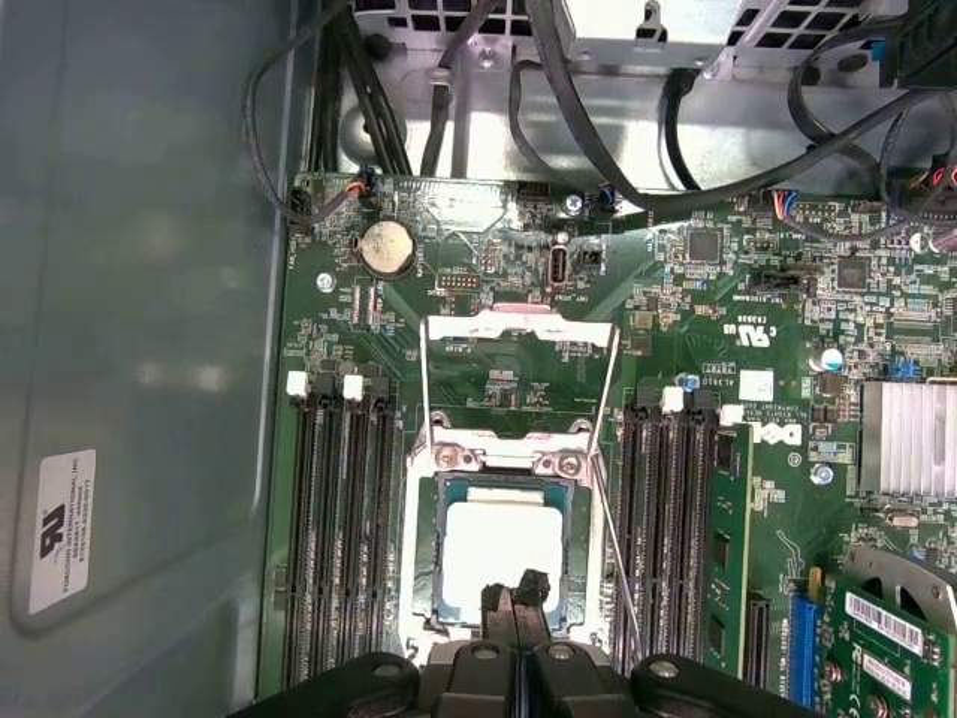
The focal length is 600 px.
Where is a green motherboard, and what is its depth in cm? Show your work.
Pixel: (500, 347)
Endpoints: (275, 435), (860, 453)
Size in pixels = sqrt((860 - 275)^2 + (453 - 435)^2) = 585 px
Physical size: about 22.8 cm
Depth = focal length * physical size / size in pixels = 600 * 22.8 / 585 = 23.4 cm
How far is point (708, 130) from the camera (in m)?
0.247
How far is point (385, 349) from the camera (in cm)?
23.2
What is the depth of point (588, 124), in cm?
17.9
